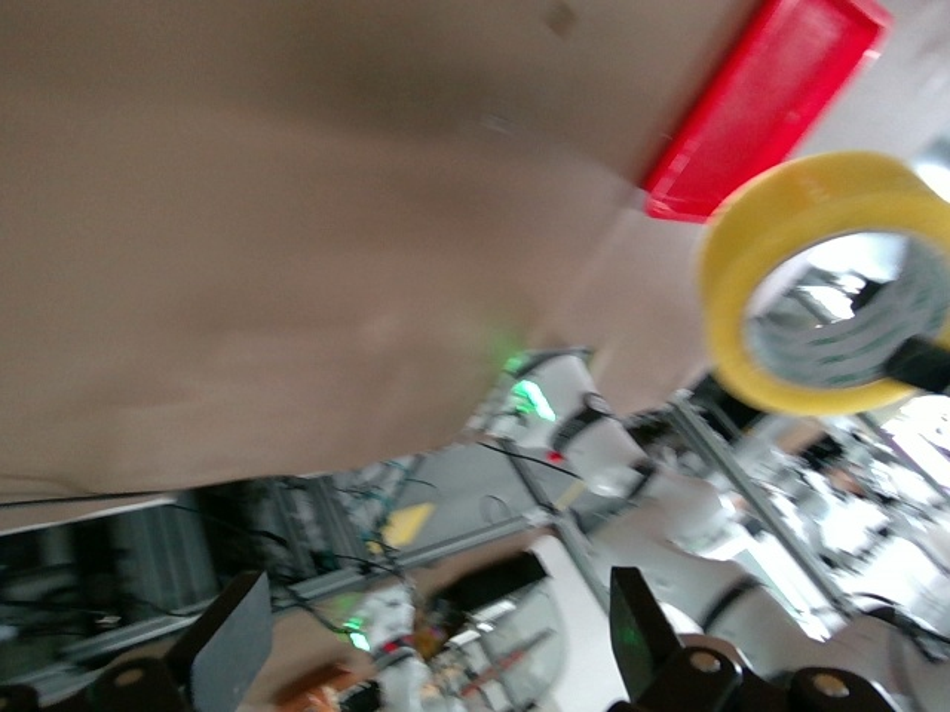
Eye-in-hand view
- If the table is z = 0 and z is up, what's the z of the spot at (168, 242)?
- Its height is 0.0 inches.
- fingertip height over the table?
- I'd estimate 16.8 inches.
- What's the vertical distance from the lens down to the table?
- The camera is at 18.4 inches.
